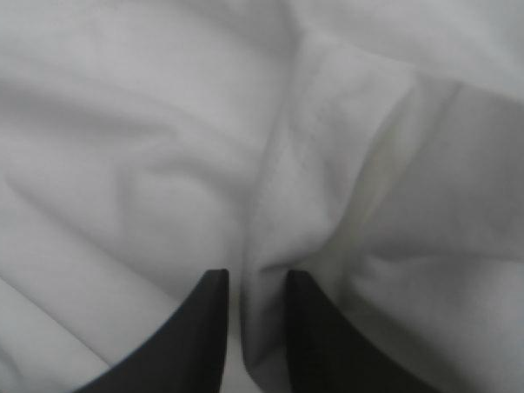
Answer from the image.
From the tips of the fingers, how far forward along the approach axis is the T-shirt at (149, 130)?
About 40 mm
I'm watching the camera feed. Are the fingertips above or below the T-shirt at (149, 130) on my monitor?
Below
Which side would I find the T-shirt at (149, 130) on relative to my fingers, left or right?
Left
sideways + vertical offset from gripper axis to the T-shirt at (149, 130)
Left 36 mm; up 40 mm
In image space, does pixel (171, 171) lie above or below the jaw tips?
Above
